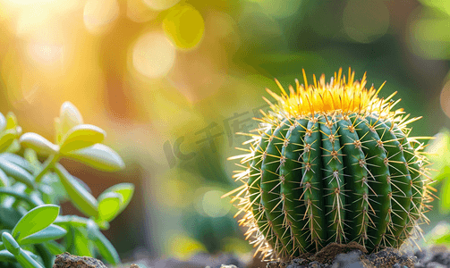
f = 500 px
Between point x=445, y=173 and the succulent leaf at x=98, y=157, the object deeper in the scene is point x=445, y=173.
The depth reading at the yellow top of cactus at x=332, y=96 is 11.9 inches.
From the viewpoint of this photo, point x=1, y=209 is 13.0 inches away.
